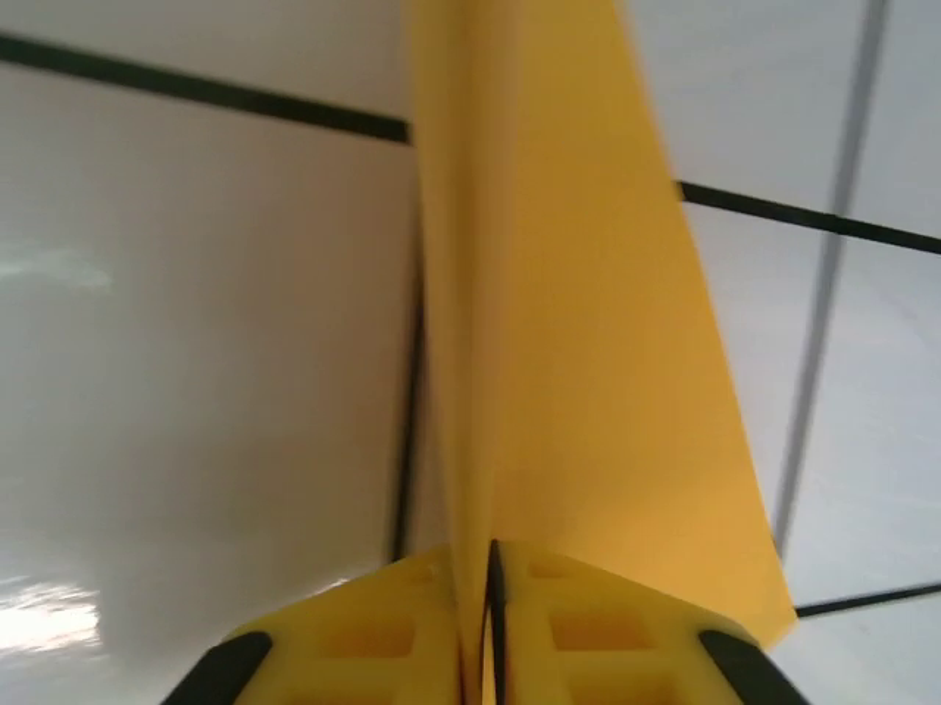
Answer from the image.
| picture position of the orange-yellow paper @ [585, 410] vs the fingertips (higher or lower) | higher |
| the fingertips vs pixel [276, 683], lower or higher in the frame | higher |
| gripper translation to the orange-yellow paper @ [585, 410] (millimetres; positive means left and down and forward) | -21, -10, 33 |
